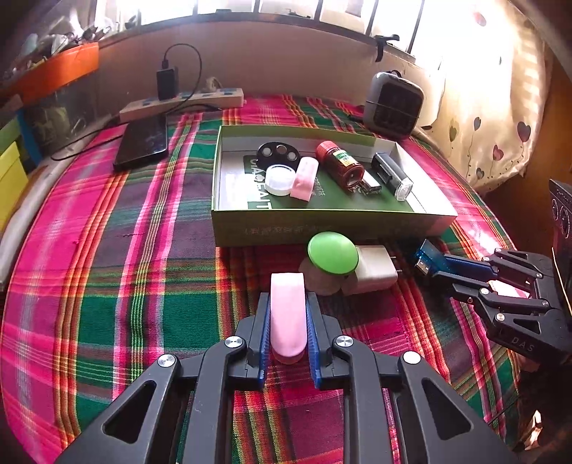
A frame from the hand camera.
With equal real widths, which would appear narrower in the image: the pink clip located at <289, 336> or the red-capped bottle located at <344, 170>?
the red-capped bottle

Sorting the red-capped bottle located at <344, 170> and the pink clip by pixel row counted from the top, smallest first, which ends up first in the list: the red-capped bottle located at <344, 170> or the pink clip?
the red-capped bottle

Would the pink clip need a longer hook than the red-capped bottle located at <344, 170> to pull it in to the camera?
no

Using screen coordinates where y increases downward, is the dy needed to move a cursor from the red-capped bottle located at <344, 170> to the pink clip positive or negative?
positive

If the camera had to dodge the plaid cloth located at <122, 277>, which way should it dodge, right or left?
right

